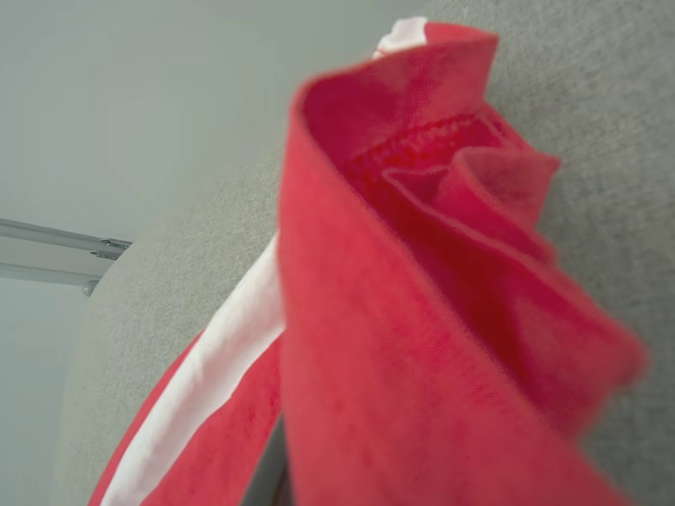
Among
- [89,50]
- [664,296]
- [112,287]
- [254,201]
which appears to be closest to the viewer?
[664,296]

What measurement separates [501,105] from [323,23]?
42.7cm

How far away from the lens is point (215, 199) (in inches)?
9.80

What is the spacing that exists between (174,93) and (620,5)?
1.902 ft

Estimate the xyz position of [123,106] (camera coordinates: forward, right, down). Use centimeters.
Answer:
(57.7, -31.1, -21.5)

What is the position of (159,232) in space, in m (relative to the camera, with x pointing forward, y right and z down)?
(0.324, -0.143, -0.017)

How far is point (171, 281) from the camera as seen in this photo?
0.263m

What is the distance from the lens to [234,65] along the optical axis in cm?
51.5

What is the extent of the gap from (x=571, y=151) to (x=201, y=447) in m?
0.133

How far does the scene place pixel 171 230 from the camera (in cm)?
30.1

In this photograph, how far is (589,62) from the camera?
0.293 ft

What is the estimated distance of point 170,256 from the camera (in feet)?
0.926

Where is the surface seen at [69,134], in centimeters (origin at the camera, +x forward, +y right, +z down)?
(62.7, -42.2, -18.7)

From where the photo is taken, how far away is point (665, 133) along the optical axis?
2.90 inches

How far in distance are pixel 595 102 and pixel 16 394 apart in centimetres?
116.1

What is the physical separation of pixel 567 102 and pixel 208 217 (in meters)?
0.209

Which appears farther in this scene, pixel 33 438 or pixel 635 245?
pixel 33 438

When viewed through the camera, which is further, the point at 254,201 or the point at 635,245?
the point at 254,201

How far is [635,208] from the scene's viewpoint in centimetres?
7.5

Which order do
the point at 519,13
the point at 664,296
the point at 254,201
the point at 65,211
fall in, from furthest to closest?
the point at 65,211
the point at 254,201
the point at 519,13
the point at 664,296

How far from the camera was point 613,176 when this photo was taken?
7.9 cm

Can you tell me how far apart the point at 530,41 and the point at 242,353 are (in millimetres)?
123

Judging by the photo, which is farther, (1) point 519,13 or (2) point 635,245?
(1) point 519,13
